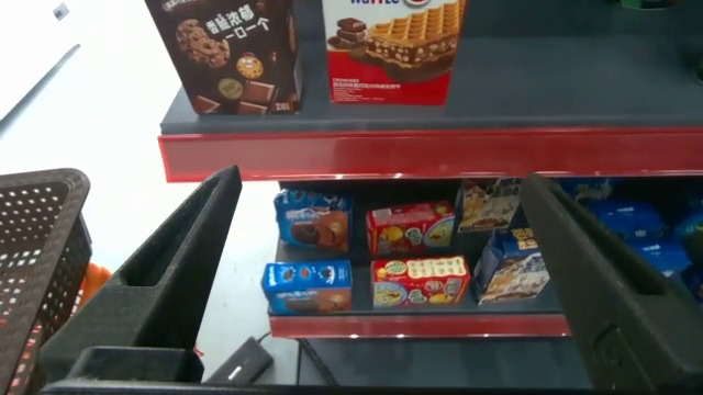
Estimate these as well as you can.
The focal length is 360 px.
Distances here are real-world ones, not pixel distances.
distance between the spot at pixel x=57, y=284 and the spot at pixel x=570, y=158 ... 44 cm
estimated depth of the spot at pixel x=651, y=139 ... 29 cm
camera-to-spot at pixel x=57, y=284 distance ... 30 cm
the spot at pixel x=348, y=86 depth ... 28 cm
the spot at pixel x=17, y=261 minus the spot at pixel x=510, y=169 depth ... 6 cm
the spot at pixel x=58, y=241 distance from lens ... 29 cm
depth reading for the spot at pixel x=570, y=158 ... 29 cm
